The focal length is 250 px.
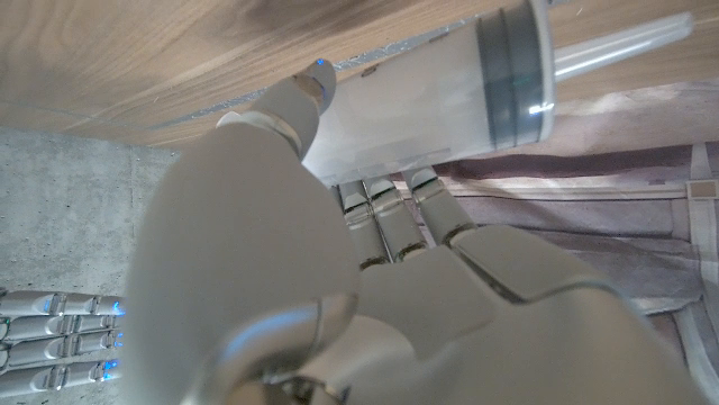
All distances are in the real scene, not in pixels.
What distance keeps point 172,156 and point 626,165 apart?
106.1 centimetres

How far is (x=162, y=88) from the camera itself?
33.9 centimetres

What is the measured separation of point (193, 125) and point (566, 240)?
694 millimetres

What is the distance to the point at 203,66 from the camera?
0.281m

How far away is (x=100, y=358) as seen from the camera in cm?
24.6

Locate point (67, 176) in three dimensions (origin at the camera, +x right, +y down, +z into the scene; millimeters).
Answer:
(-693, -72, 610)

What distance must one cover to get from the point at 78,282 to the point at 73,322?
582mm

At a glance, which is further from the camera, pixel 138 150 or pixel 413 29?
pixel 138 150

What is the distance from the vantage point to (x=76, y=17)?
204 millimetres

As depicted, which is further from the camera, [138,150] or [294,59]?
[138,150]

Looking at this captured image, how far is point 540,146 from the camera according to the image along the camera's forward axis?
0.405m

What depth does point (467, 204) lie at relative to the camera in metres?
0.441

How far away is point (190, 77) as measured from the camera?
0.306 meters

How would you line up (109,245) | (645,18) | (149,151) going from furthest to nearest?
(149,151), (109,245), (645,18)

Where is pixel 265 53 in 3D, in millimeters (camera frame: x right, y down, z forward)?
(-90, -145, 257)

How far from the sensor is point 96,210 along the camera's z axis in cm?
65.2

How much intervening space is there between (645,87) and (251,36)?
504 millimetres
